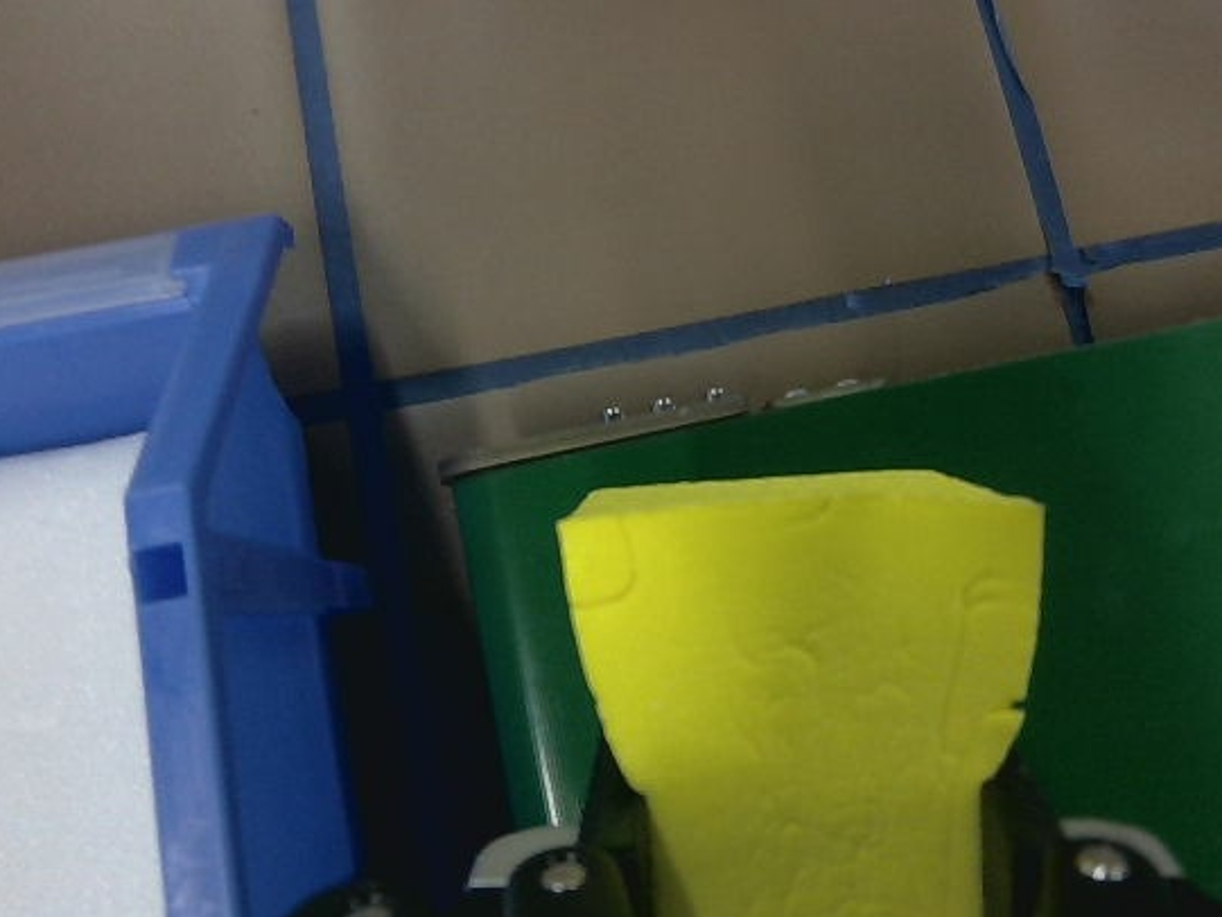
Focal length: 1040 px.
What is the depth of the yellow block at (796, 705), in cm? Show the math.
True span ≈ 5.4 cm
Endpoints: (599, 705), (1017, 705)
Span in the image = 1017 − 599 = 418 px
Depth = focal length × true span ÷ span in the image = 1040 × 5.4 ÷ 418 = 13.4 cm
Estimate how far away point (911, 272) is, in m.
0.361
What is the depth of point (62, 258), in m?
0.286
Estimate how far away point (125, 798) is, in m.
0.277
